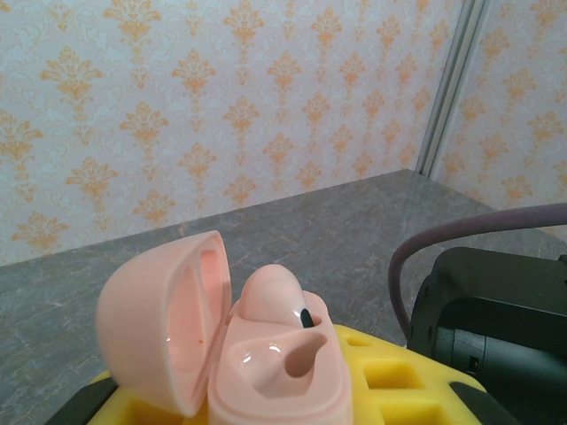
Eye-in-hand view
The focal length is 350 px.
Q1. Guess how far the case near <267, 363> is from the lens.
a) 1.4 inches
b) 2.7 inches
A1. b)

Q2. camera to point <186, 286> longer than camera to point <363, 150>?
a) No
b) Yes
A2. a)

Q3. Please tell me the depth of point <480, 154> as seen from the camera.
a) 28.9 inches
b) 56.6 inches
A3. a)

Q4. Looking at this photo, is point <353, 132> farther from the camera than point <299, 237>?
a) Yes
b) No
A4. a)

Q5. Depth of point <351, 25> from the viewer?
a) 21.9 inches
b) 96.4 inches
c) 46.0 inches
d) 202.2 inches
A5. a)

